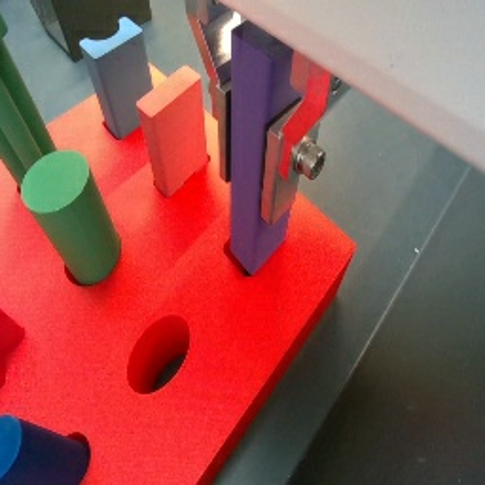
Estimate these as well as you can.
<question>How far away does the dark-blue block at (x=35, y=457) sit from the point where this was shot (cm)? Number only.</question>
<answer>10.3</answer>
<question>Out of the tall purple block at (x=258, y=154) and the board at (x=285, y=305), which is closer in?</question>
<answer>tall purple block</answer>
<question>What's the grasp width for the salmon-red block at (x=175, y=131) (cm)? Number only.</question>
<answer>4.0</answer>
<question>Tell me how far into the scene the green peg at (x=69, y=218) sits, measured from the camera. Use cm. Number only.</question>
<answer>14.3</answer>
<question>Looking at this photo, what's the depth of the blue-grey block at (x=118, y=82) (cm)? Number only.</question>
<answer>21.0</answer>
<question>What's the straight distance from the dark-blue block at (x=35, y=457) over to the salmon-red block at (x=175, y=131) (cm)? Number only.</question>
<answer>13.8</answer>
